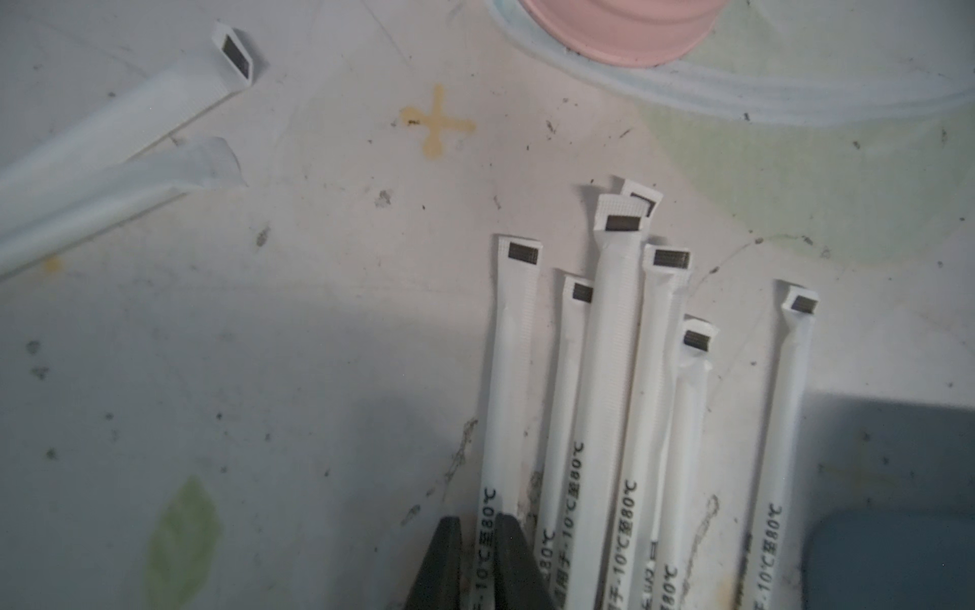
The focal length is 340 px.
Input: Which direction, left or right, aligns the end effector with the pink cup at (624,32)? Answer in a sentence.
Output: With the gripper as reference, the pink cup at (624,32) sits to the right.
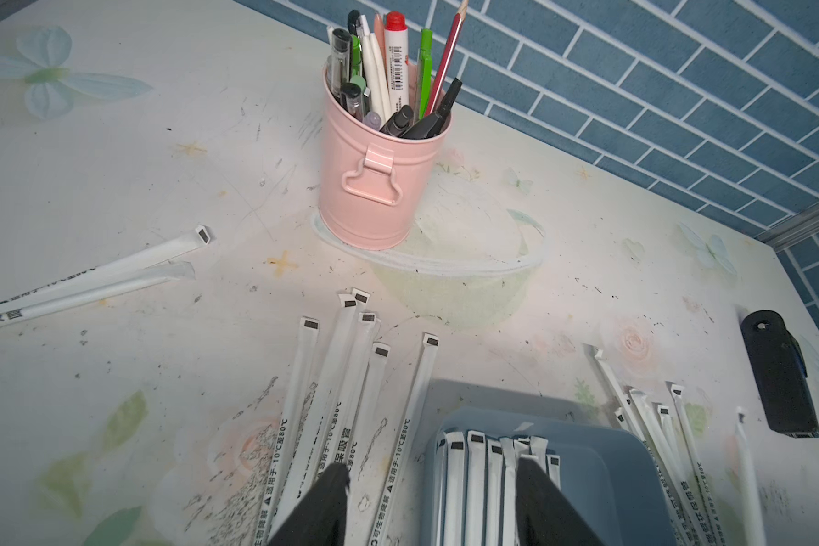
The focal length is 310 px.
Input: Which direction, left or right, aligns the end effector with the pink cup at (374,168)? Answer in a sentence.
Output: With the gripper as reference, the pink cup at (374,168) sits to the left.
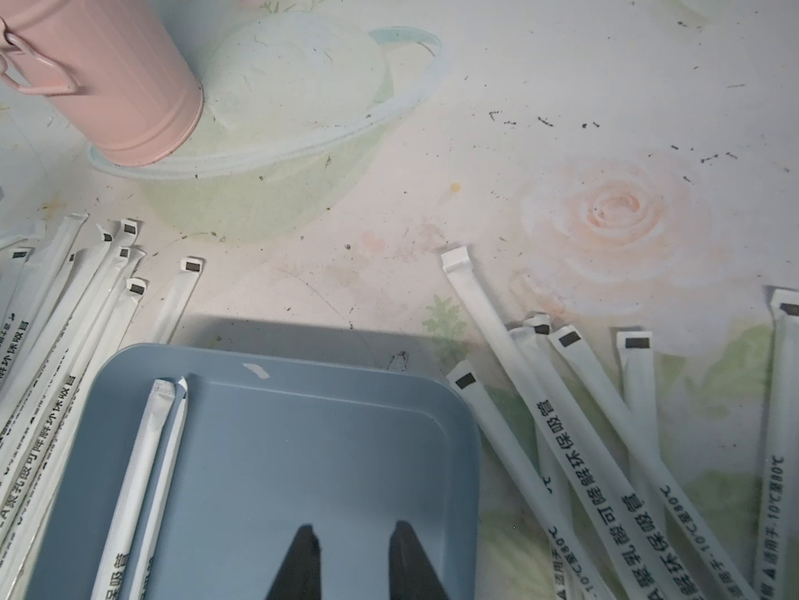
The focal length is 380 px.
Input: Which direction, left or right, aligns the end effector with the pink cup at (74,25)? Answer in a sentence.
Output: With the gripper as reference, the pink cup at (74,25) sits to the left.
